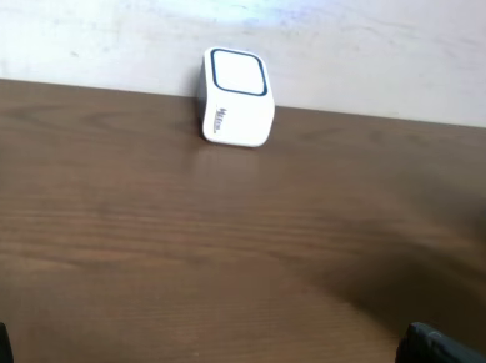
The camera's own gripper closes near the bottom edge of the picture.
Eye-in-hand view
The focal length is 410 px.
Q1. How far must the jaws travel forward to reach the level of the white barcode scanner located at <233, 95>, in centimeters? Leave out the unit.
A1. 42.8

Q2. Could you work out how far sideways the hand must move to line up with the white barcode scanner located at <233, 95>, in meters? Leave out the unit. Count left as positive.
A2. -0.038

